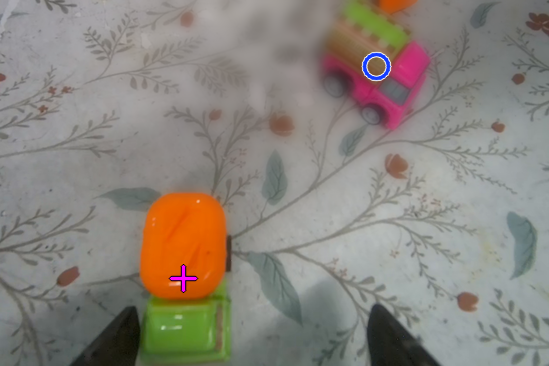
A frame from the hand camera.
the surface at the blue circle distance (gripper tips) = 106 millimeters
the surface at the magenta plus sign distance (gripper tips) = 28 millimeters
